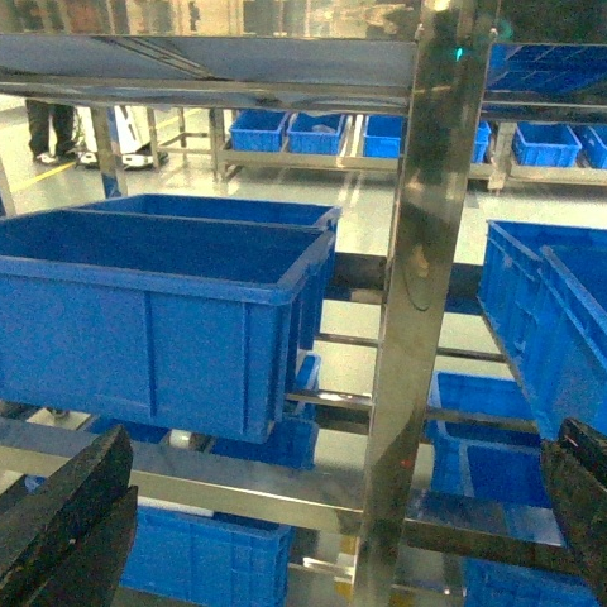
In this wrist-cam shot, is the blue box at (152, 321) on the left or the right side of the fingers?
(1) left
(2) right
(1) left
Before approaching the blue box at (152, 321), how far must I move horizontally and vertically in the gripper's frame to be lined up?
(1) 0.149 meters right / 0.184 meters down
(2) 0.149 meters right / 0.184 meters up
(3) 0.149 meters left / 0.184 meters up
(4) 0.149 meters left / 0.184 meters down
(4) 0.149 meters left / 0.184 meters down
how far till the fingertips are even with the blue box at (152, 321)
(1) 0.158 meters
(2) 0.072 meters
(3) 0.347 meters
(3) 0.347 meters
